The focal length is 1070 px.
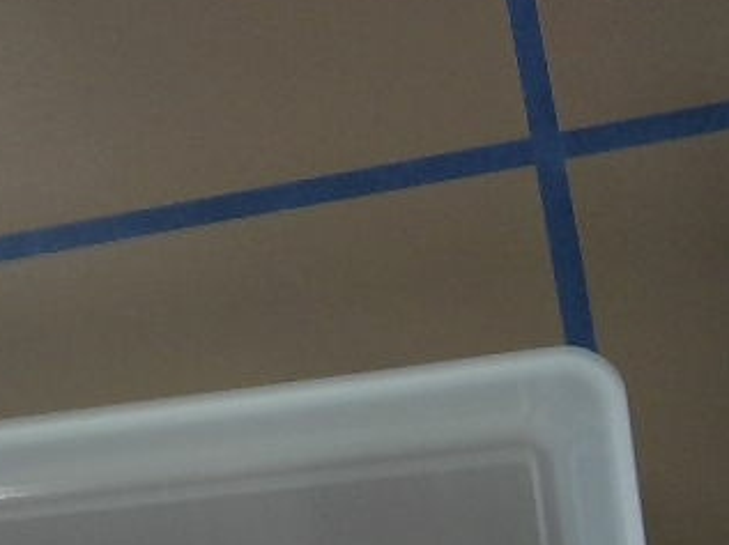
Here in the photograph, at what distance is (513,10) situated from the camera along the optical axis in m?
0.396

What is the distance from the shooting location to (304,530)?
0.359 m

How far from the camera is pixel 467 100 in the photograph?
39.0cm

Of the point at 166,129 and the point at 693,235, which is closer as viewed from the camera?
the point at 693,235

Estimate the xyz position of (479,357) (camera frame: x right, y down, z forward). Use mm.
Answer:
(39, 29, 369)

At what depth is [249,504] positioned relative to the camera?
363 millimetres

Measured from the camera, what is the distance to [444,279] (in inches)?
14.83

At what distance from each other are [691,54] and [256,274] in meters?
0.169

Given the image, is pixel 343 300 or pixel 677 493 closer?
pixel 677 493

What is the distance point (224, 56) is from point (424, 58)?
0.074 metres

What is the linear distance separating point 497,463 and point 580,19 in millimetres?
159

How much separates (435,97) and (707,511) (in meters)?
0.170

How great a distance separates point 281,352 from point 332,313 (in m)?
0.023

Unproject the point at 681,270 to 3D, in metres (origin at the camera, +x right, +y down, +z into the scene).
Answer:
(0.106, 0.000, 0.369)

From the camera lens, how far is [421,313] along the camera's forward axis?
0.375 metres

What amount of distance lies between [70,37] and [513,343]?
0.204m

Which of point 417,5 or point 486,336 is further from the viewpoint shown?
point 417,5

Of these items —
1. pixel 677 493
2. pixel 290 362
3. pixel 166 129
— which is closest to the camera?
pixel 677 493

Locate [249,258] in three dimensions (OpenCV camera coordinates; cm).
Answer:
(-4.1, -0.5, 38.5)

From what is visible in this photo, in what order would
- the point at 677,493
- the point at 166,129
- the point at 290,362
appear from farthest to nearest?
the point at 166,129
the point at 290,362
the point at 677,493

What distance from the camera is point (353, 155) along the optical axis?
39.0cm

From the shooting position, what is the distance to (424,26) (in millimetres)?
398

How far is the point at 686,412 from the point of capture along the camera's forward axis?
0.358m
